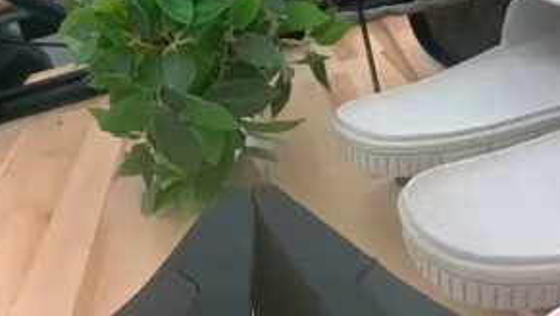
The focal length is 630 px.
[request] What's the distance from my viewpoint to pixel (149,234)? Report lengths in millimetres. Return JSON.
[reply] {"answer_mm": 456}
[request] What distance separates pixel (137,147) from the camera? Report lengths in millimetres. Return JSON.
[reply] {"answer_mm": 464}
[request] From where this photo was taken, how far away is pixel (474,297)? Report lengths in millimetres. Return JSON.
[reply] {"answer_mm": 252}
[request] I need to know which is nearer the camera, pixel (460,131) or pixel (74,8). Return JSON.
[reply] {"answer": "pixel (460,131)"}
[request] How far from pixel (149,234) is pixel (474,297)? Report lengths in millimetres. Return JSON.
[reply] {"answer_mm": 265}
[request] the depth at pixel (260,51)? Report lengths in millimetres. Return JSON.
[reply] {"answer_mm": 383}
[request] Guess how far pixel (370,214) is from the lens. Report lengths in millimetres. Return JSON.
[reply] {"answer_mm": 417}
